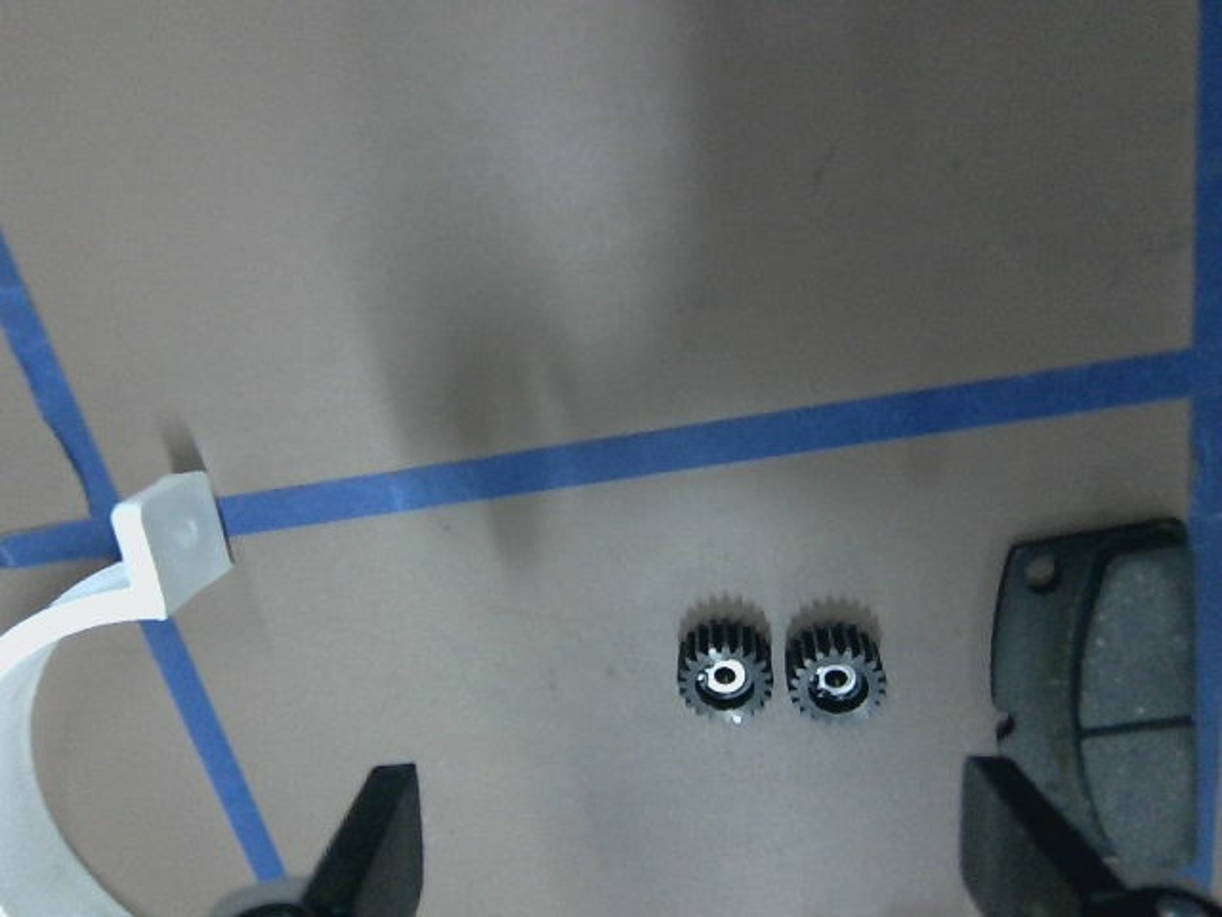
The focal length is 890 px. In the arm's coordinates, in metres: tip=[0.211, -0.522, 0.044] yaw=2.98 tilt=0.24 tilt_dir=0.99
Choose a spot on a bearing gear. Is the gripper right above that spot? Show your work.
Bearing gear: at (833, 663)
Spot straight below the gripper: (690, 656)
Error right in the image ≈ 0.031 m
Error up in the image ≈ 0.001 m
Image right, in the arm's axes = (cos(yaw), sin(yaw)) = (cos(2.98), sin(2.98)) = (-0.987, 0.161)
Image up, in the arm's axes = (-sin(yaw), cos(yaw)) = (-0.161, -0.987)
Move = error right · image right + error up · image up = 0.031 · (-0.987, 0.161) + 0.001 · (-0.161, -0.987) = (-0.031, 0.004) m
Goal = tip + move = (0.211, -0.522) + (-0.031, 0.004) = (0.180, -0.518) m
Distance to move = √((-0.031)² + 0.004²) = 0.031 m
Lined up (within 0.02 m)? 0.031 ≥ 0.02, so no
